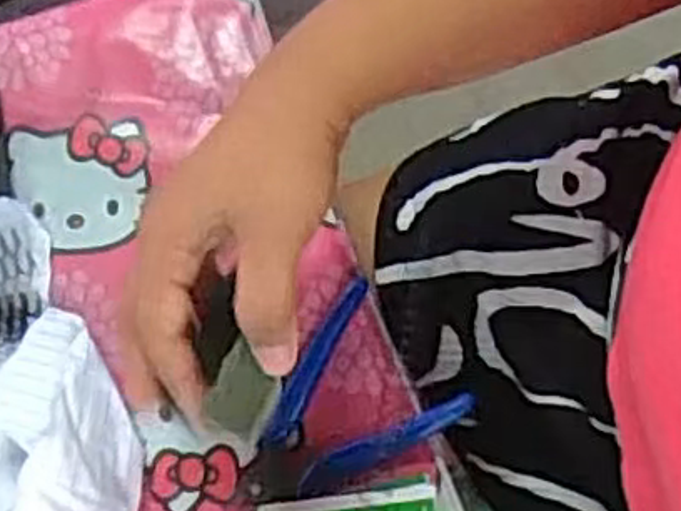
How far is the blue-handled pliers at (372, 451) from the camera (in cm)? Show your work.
Opposite edges: (359, 275), (246, 503)
Actual size across the line of sight ≈ 12.3 cm
Size in pixels = √((359 − 246)² + (503 − 275)²) = 254 px
Focal length ≈ 1060 px
Depth = focal length × actual size / size in pixels = 1060 × 12.3 / 254 = 51.3 cm
